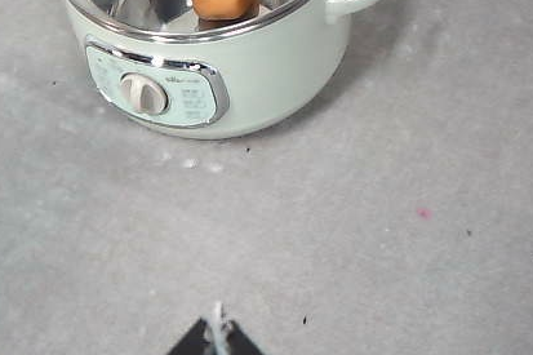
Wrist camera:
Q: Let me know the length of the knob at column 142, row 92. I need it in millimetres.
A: 40
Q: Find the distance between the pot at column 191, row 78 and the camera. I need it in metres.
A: 0.430
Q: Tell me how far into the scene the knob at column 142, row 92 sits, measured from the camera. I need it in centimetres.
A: 44.5
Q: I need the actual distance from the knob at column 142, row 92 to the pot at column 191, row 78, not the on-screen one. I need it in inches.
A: 1.6
